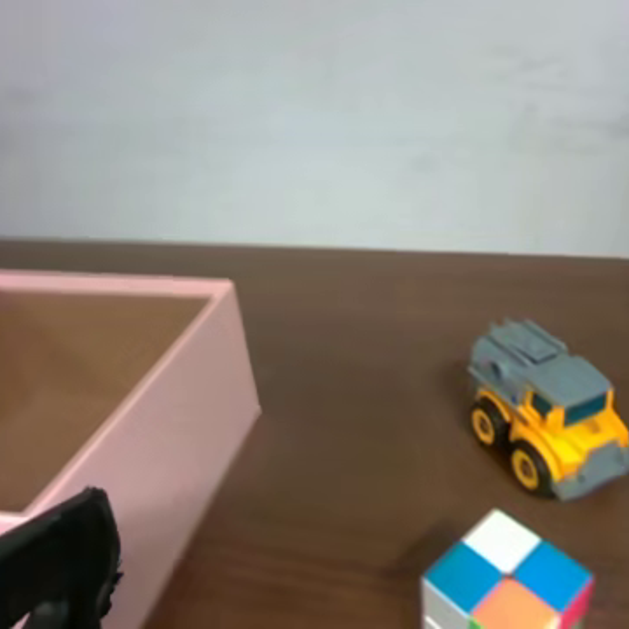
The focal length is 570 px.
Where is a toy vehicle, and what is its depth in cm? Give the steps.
Position in the image: (546, 418)
Endpoints: (477, 342), (609, 479)
Span in the image = sqrt((609 - 477)**2 + (479 - 342)**2) = 190 px
Physical span ~ 10.8 cm
Distance = focal length * physical span / span in the image = 570 * 10.8 / 190 = 32.4 cm
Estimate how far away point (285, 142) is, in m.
0.612
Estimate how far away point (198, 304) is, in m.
0.366
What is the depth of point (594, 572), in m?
0.286
